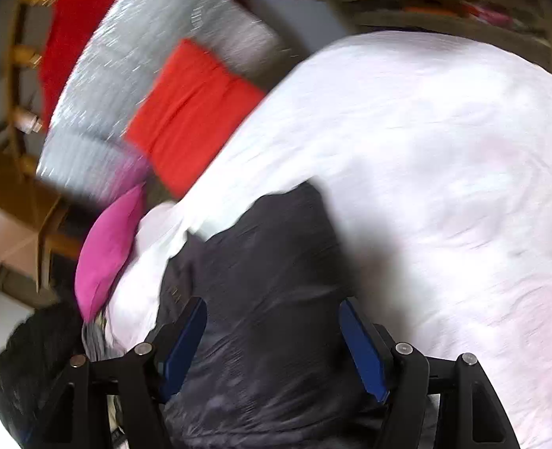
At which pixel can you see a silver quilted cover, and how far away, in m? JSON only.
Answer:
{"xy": [156, 55], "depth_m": 0.566}

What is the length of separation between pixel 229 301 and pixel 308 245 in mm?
117

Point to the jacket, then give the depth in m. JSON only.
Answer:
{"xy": [266, 312], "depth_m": 0.193}

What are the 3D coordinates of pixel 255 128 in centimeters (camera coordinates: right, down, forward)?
(-4.0, -19.3, 45.8)

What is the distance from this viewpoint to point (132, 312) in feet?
1.831

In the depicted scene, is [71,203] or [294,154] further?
[71,203]

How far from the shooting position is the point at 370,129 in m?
0.243

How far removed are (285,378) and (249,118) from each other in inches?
20.37

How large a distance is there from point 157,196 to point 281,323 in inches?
32.20

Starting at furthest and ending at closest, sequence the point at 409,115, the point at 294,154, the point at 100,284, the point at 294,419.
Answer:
the point at 100,284, the point at 294,154, the point at 409,115, the point at 294,419

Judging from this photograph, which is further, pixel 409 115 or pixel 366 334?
pixel 409 115

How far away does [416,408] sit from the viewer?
42mm

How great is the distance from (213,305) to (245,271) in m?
0.071

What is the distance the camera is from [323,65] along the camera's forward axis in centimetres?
39.1

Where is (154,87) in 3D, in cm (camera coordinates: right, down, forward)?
(-37.6, -43.3, 60.6)

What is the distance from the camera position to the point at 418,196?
0.577 feet

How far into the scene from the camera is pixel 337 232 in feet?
0.730

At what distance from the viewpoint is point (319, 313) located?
15.8 cm

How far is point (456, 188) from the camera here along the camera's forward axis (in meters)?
0.151
